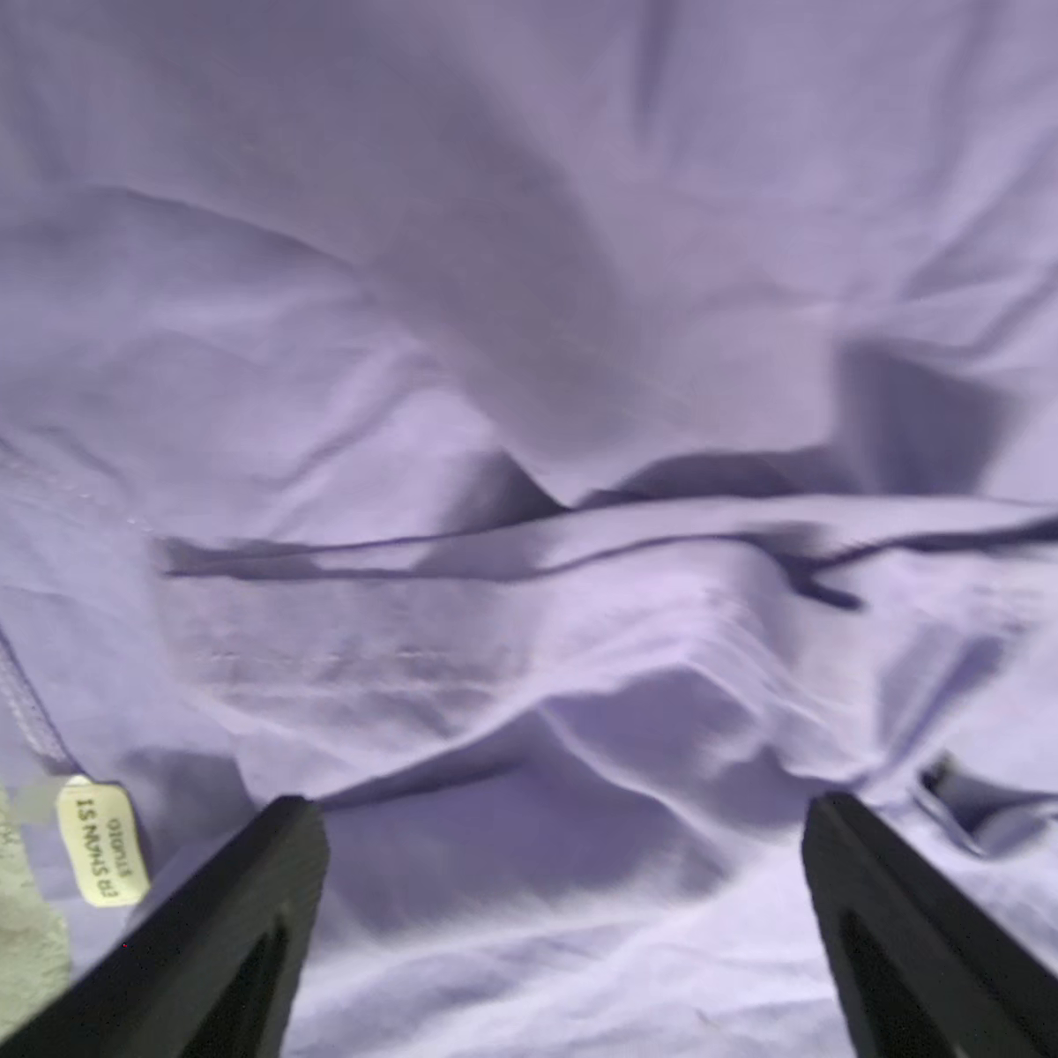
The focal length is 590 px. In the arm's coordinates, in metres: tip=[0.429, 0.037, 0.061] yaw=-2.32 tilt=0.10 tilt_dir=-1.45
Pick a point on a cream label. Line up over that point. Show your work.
Cream label: at (103, 843)
Where the gripper would land: (554, 649)
Gap right in the picture ≈ -0.122 m
Gap up in the picture ≈ -0.058 m
Picture right, in the arm's axes = (cos(yaw), sin(yaw)) = (cos(-2.32), sin(-2.32)) = (-0.681, -0.732)
Picture up, in the arm's axes = (-sin(yaw), cos(yaw)) = (0.732, -0.681)
Move = gap right × picture right + gap up × picture up = -0.122 × (-0.681, -0.732) + (-0.058) × (0.732, -0.681) = (0.041, 0.129) m
New position = tip + move = (0.429, 0.037) + (0.041, 0.129) = (0.470, 0.166) m
Length of the move = √(0.041² + 0.129²) = 0.135 m
Lined up before moving (within 0.02 m)? 0.135 ≥ 0.02, so no
